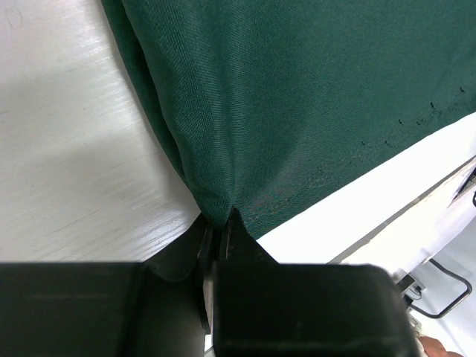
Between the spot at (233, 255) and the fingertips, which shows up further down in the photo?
the spot at (233, 255)
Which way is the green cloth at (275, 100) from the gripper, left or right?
right
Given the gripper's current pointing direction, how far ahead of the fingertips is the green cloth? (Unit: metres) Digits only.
0.028
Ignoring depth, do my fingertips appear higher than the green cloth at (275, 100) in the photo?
no
